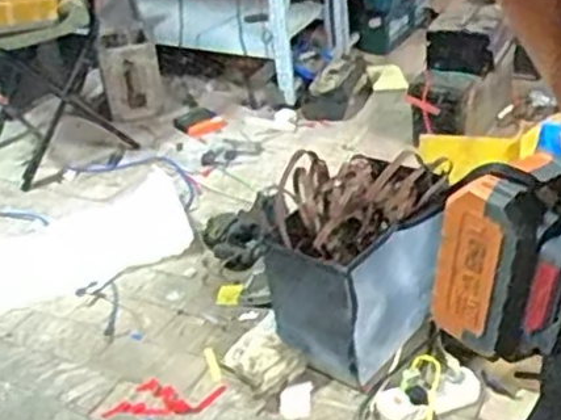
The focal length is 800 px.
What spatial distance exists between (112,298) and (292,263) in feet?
1.928

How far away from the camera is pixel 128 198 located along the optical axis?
224.2 centimetres

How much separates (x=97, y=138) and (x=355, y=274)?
1399 millimetres

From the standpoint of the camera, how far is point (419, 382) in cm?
140.5

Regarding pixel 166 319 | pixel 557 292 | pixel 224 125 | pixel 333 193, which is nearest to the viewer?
pixel 557 292

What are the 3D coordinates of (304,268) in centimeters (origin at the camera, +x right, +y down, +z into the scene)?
(4.4, 10.5, 142.4)

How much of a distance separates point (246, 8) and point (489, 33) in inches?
31.52

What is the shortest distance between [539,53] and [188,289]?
1544mm

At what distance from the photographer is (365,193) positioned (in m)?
1.467

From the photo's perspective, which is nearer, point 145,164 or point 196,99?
point 145,164

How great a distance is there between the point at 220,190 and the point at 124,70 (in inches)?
26.24

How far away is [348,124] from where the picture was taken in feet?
8.024

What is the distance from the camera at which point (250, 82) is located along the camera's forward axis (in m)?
2.730

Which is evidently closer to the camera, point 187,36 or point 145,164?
point 145,164

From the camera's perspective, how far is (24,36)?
231.3cm

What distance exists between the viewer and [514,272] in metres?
0.452

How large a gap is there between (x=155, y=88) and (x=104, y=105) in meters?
0.180

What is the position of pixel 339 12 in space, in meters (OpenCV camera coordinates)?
(0.203, -0.659, 2.711)

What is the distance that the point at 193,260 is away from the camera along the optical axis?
1.938 meters

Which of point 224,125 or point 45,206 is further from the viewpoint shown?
point 224,125

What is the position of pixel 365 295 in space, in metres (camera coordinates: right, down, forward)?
(0.150, 0.150, 1.379)

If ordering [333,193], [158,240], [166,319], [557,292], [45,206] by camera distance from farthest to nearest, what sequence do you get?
[45,206] → [158,240] → [166,319] → [333,193] → [557,292]

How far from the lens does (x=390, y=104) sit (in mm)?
2530
